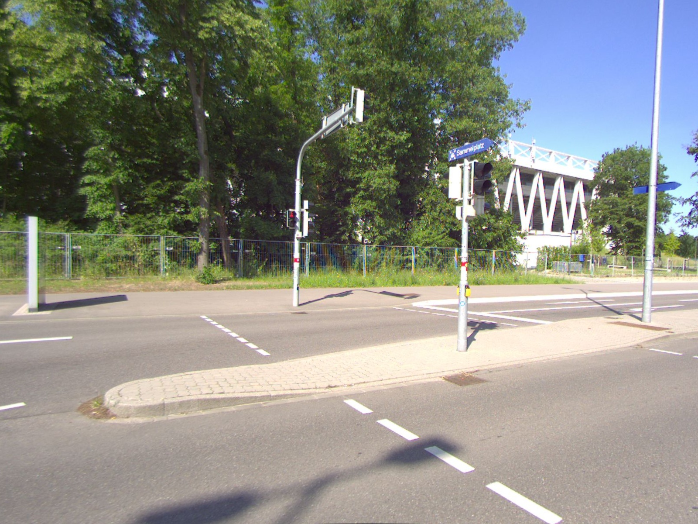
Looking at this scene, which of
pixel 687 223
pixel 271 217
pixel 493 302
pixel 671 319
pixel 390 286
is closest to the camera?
pixel 671 319

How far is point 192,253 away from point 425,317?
15.3 meters

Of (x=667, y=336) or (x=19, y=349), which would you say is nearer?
(x=19, y=349)

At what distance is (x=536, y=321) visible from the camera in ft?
34.0

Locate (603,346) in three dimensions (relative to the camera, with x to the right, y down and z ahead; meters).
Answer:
(4.65, 1.49, 7.60)

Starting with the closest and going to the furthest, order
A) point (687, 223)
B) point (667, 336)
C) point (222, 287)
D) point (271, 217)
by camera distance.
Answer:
point (667, 336) < point (222, 287) < point (271, 217) < point (687, 223)

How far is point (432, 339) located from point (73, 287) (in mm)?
14131

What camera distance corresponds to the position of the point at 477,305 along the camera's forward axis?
576 inches

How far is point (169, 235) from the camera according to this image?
68.2 feet

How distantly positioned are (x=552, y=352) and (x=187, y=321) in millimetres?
8075

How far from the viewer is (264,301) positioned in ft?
48.3

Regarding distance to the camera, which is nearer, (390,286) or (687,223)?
(390,286)

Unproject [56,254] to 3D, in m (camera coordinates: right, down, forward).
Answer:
(-12.64, -0.31, 19.31)

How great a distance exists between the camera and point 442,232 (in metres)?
30.3

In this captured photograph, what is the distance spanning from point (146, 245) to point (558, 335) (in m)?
18.9

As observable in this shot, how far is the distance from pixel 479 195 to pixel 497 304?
8765mm

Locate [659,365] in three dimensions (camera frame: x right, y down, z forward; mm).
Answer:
(4700, 1497, 6241)

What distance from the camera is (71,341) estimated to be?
773cm

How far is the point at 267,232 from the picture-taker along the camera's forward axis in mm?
23137

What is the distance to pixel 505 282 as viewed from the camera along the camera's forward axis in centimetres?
2400

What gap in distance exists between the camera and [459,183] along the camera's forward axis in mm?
7399

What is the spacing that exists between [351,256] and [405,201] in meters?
8.51

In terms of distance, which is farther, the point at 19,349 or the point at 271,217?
the point at 271,217
